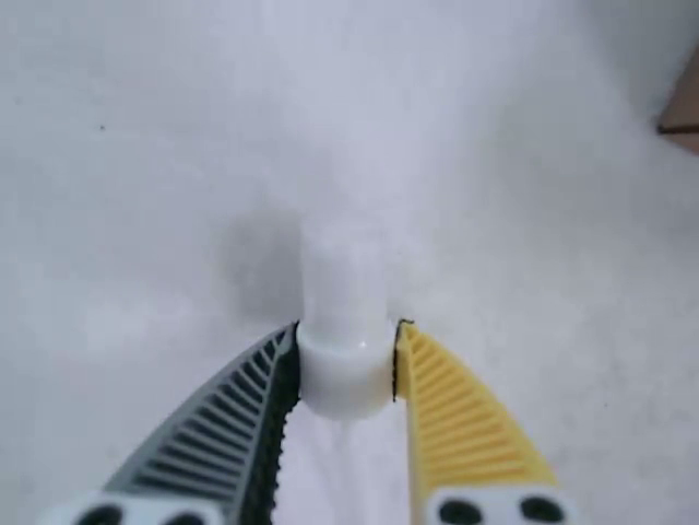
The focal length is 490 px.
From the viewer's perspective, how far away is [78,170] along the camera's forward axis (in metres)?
0.120

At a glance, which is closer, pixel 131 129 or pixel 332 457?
pixel 131 129

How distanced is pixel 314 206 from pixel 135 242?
45 mm

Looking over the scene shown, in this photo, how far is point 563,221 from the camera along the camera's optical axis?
0.131 metres

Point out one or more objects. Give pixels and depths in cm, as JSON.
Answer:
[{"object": "white cylindrical spray cap", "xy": [342, 284], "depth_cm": 10.8}]

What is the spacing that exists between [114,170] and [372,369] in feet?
0.258

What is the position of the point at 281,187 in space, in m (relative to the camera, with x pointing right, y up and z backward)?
(-0.018, 0.019, -0.124)

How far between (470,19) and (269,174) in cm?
6.2

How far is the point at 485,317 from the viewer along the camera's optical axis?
0.441 feet

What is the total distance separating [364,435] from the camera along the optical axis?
138 mm

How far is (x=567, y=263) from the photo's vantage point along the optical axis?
0.133m

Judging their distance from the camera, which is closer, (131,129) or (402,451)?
(131,129)

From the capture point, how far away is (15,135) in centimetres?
11.7

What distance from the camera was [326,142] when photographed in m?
0.123

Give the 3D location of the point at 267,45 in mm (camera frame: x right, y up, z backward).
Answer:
(-20, 52, -117)

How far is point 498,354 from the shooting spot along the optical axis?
13.7 cm

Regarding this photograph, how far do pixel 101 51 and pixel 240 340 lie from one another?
7.7 cm
